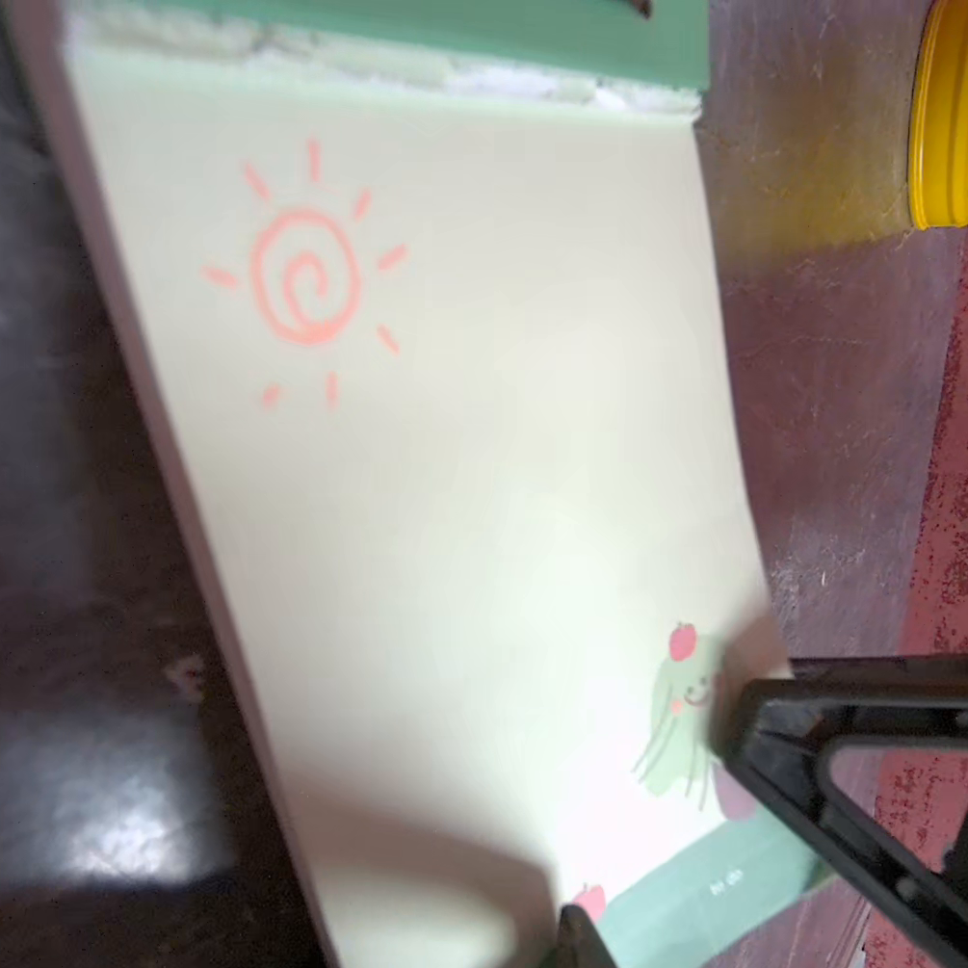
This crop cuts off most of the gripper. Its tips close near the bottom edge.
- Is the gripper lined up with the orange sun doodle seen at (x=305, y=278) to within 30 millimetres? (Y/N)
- N.
